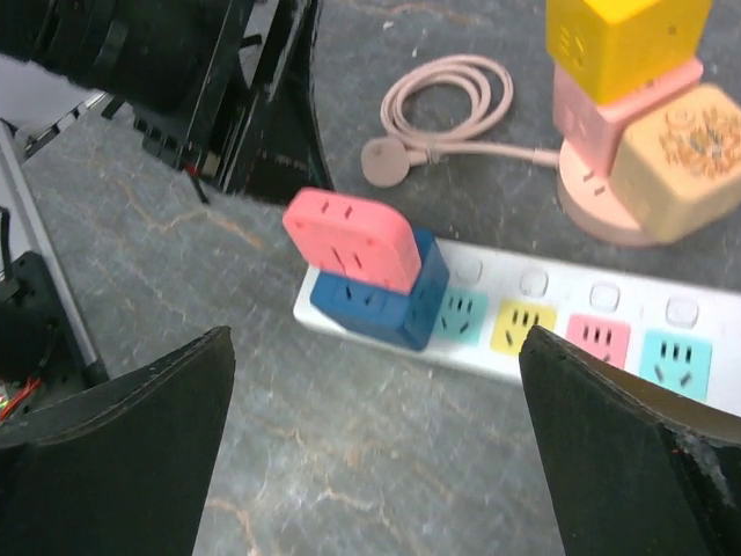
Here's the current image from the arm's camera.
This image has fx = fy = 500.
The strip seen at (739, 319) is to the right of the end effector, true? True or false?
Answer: true
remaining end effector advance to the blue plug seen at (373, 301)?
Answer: about 8 centimetres
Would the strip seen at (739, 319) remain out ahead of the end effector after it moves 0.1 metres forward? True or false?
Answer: false
